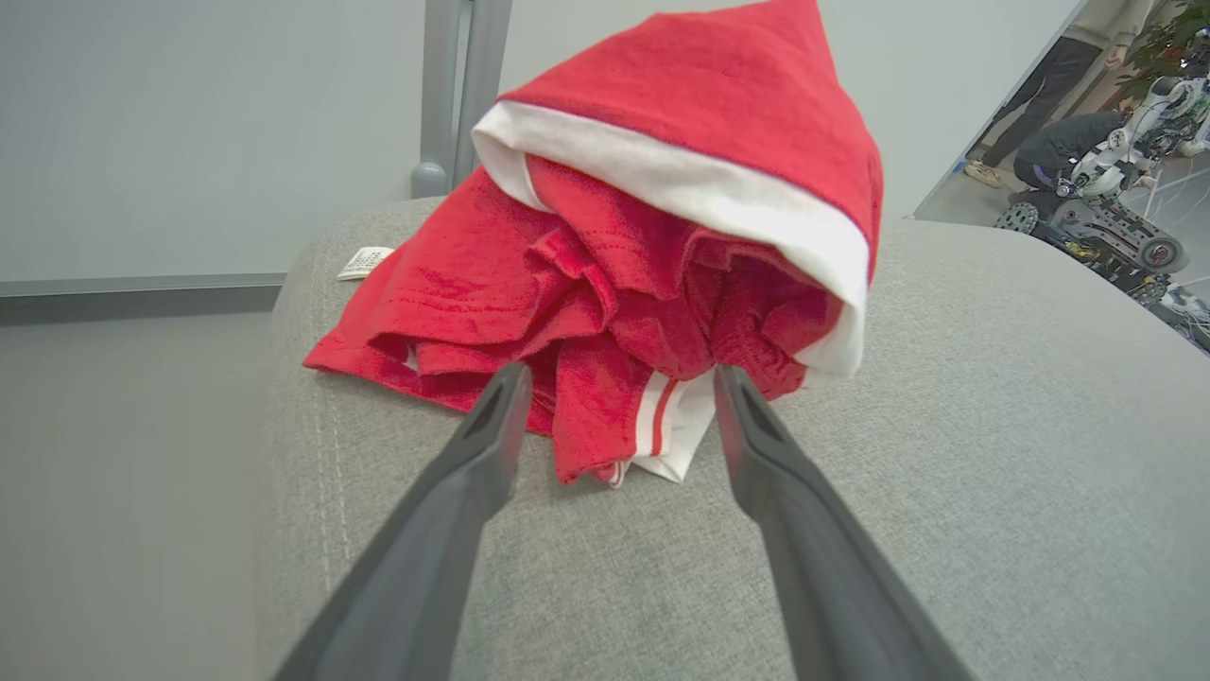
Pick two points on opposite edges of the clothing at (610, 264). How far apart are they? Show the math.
Physical size: about 15.0 cm
Edges: (504, 92), (709, 423)
Size in pixels = sqrt((709 - 504)^2 + (423 - 92)^2) = 389 px
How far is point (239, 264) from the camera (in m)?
0.53
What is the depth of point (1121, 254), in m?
1.67
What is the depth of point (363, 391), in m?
0.19
